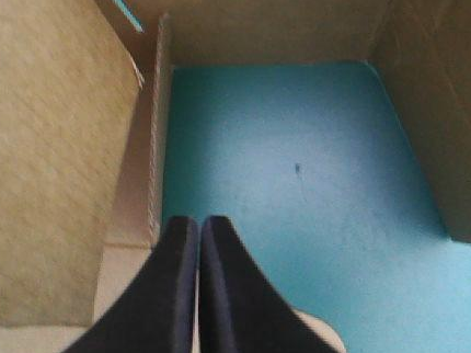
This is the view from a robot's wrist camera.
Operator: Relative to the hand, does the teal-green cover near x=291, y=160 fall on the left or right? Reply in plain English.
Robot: Right, I think.
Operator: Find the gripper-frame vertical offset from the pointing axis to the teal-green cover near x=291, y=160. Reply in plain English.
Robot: For the arm to point straight at the teal-green cover near x=291, y=160, its up/down shift in the gripper's own frame is 5 cm down.
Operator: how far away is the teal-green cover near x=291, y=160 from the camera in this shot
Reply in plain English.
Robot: The camera is 28 cm from the teal-green cover near x=291, y=160.
